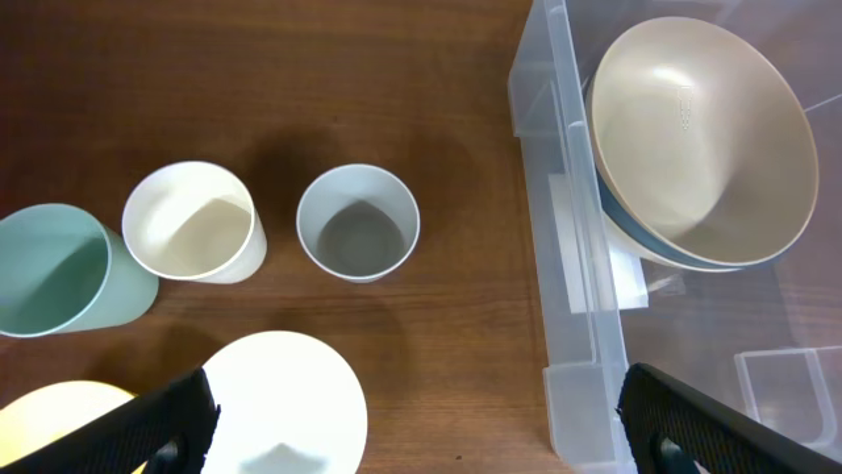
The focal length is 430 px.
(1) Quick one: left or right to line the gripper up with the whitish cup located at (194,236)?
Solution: left
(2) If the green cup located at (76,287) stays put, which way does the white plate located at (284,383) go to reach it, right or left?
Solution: left
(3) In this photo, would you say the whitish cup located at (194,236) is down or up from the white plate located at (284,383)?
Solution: up
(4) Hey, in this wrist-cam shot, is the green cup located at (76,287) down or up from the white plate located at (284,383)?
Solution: up
